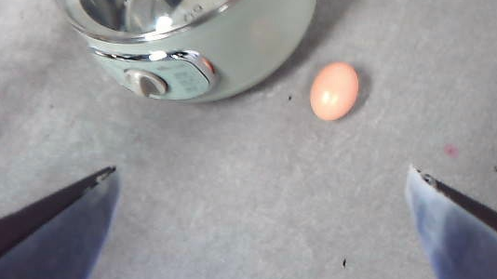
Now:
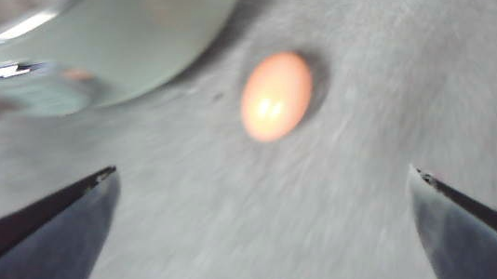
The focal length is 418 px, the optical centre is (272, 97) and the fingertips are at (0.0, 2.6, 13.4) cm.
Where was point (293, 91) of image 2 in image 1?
[347, 86]
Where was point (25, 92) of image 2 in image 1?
[172, 74]
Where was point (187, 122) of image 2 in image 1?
[267, 115]
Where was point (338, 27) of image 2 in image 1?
[376, 51]
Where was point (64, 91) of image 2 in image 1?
[198, 76]
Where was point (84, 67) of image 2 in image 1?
[213, 60]
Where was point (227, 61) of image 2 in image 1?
[296, 74]
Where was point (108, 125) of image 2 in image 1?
[212, 117]
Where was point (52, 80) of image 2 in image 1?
[193, 66]
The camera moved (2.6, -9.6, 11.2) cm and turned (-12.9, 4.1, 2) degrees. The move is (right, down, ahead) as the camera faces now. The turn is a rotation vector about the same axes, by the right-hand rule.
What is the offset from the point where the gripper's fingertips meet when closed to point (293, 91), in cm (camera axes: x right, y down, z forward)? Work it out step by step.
Match in image 1: (347, 86)
Lens distortion: small
Without the rotation = (347, 86) rotated by (12.9, -4.1, -2) degrees = (316, -12)
Shift in y = -12 - 91 = -103 px
Pixels from centre = -12 - 97 = -109 px
Depth = (focal length * move down - pixels from centre * move ahead) / shift = (418 * (-9.6) - (-109) * 11.2) / (-103) = (-4012.8 - (-1220.8)) / (-103) = -2792 / (-103) = 27.1 cm
Right of the camera = (x - centre x) * depth / focal length = (293 - 272) * 27.1 / 418 = 1.4 cm
Down from the camera = (y - centre y) * depth / focal length = (91 - 97) * 27.1 / 418 = -0.4 cm
From the fingertips = (right, down, depth) - fingertips = (1.4, -0.4, 27.1) - (0.0, 2.6, 13.4) = (1.4, -3.0, 13.7) cm
Would the fingertips close on that exact spot? no
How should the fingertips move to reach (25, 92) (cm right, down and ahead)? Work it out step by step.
Match in image 1: (172, 74)
Lens distortion: small
Without the rotation = (172, 74) rotated by (12.9, -4.1, -2) degrees = (133, -20)
Shift in y = -20 - 92 = -112 px
Pixels from centre = -20 - 97 = -117 px
Depth = (focal length * move down - pixels from centre * move ahead) / shift = (418 * (-9.6) - (-117) * 11.2) / (-112) = (-4012.8 - (-1310.4)) / (-112) = -2702.4 / (-112) = 24.1 cm
Right of the camera = (x - centre x) * depth / focal length = (25 - 272) * 24.1 / 418 = -14.2 cm
Down from the camera = (y - centre y) * depth / focal length = (92 - 97) * 24.1 / 418 = -0.3 cm
From the fingertips = (right, down, depth) - fingertips = (-14.2, -0.3, 24.1) - (0.0, 2.6, 13.4) = (-14.2, -2.9, 10.7) cm
Would the fingertips close on that exact spot? no
